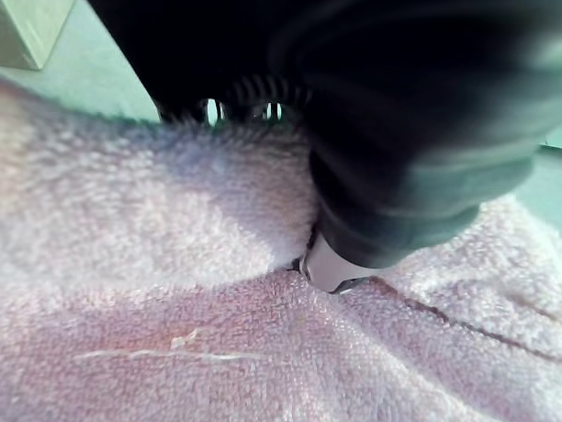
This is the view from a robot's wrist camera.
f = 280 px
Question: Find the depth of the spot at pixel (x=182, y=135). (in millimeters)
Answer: The spot at pixel (x=182, y=135) sits about 89 millimeters away.

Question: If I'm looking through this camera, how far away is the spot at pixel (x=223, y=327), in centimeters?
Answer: Around 10.0 centimeters.

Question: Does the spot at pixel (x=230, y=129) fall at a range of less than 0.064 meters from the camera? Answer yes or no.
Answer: No.

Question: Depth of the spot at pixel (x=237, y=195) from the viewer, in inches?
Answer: I'd estimate 3.7 inches.

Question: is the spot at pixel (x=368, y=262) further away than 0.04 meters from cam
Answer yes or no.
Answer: Yes.

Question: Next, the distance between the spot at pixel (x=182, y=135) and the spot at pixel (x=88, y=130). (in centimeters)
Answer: The distance is about 2.6 centimeters.

